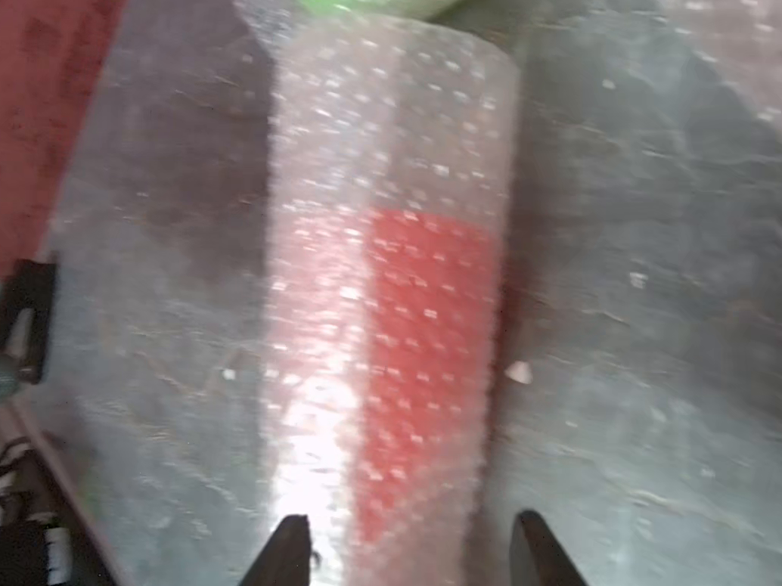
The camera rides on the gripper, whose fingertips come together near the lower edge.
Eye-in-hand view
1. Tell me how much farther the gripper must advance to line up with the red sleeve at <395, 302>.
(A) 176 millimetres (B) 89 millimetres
(B) 89 millimetres
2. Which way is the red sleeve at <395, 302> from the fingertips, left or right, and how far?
4 millimetres left
